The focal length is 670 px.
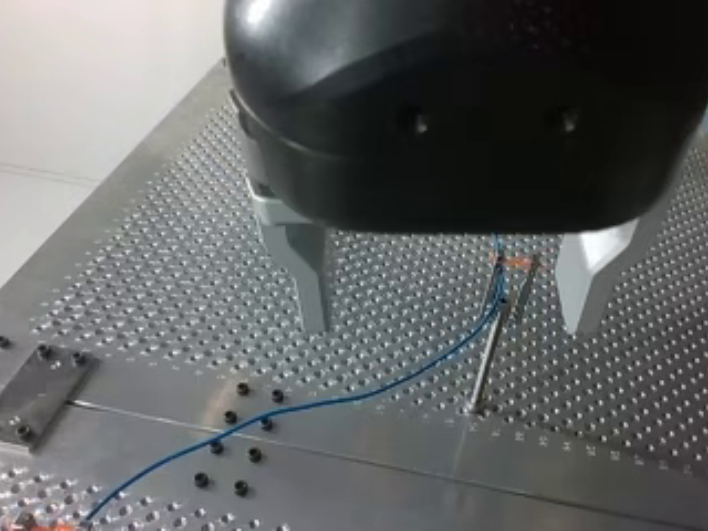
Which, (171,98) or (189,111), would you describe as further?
(171,98)

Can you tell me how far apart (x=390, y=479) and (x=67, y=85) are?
1604mm

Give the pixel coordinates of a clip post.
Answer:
(492, 332)

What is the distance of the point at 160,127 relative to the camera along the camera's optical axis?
0.91 m

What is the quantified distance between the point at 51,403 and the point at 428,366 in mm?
313

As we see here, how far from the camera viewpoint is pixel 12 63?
1778 millimetres

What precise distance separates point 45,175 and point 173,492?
173.0 cm

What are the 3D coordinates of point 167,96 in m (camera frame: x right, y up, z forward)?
(-0.469, 0.426, 1.750)

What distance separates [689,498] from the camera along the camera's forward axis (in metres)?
0.52

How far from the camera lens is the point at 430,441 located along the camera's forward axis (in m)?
0.54

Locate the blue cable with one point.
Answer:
(366, 394)

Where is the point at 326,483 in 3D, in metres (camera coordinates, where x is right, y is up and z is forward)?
(-0.021, -0.166, 0.510)

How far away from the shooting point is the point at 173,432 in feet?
1.77

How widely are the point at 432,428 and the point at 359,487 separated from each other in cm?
8.4

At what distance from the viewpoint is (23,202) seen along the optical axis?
1.91 m

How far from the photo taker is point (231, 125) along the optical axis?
93.5 centimetres

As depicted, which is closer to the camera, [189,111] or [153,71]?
[189,111]

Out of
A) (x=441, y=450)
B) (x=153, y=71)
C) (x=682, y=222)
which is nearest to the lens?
(x=441, y=450)

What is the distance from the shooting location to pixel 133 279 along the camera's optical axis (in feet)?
2.21
